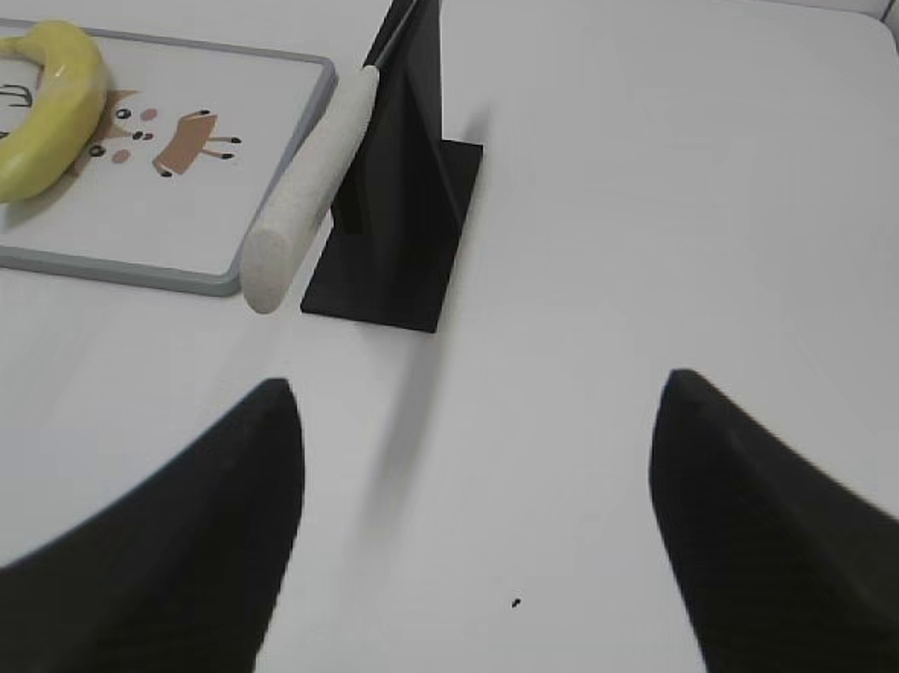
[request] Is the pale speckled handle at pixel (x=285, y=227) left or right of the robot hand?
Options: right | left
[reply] left
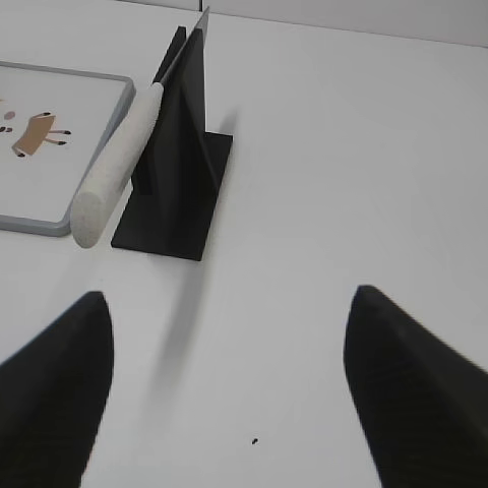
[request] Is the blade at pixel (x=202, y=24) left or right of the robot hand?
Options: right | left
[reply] left
